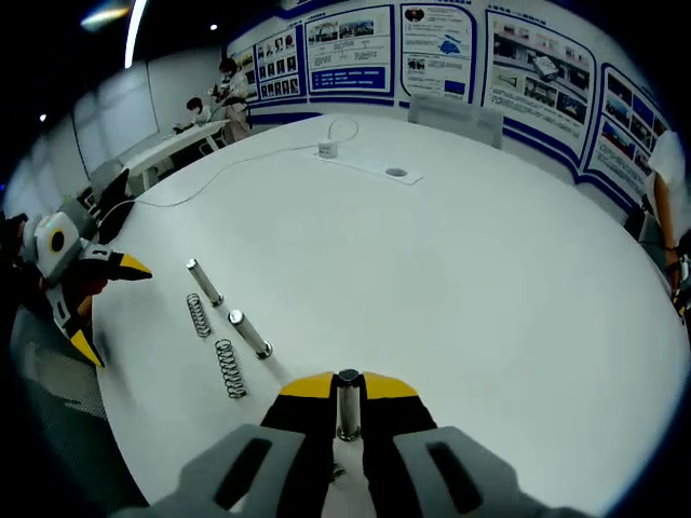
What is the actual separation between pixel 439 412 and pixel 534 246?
28.7 centimetres

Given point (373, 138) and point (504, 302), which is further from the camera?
point (373, 138)

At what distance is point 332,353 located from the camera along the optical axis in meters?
0.176

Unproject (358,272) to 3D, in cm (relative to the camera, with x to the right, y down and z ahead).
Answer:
(1.0, 0.6, 23.7)

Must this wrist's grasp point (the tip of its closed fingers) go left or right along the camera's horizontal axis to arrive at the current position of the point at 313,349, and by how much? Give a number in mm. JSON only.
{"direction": "left", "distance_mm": 34}

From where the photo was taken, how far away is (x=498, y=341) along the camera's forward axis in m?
0.172

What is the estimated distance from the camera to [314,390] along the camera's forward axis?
8.8 centimetres

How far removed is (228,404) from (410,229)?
0.918 ft

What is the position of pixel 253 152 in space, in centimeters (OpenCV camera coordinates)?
(-28.5, -33.8, 57.1)

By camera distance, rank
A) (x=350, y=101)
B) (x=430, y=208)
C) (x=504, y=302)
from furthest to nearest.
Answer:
(x=350, y=101) > (x=430, y=208) > (x=504, y=302)

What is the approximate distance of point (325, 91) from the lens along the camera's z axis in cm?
208.1

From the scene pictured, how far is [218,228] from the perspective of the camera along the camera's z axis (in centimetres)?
30.5

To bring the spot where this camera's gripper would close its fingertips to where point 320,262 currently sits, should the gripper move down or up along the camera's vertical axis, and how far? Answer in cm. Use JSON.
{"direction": "up", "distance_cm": 6.6}

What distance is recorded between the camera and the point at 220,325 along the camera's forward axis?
7.58 inches

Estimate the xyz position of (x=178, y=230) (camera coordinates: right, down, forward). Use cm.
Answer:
(-29.7, -6.4, 31.2)

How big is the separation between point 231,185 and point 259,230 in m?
0.213

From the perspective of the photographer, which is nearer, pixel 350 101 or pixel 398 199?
pixel 398 199

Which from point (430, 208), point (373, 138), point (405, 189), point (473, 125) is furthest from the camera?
point (473, 125)

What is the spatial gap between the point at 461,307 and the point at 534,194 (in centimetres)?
44.1

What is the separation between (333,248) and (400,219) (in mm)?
105

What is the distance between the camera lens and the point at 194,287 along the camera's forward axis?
22.5 centimetres

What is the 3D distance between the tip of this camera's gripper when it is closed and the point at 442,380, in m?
0.081

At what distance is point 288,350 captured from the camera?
0.583ft

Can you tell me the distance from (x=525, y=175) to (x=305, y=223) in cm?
64.2

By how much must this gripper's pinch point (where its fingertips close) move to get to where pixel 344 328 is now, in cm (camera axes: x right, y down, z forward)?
(-0.8, -0.8, 6.6)

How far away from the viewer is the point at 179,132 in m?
2.004
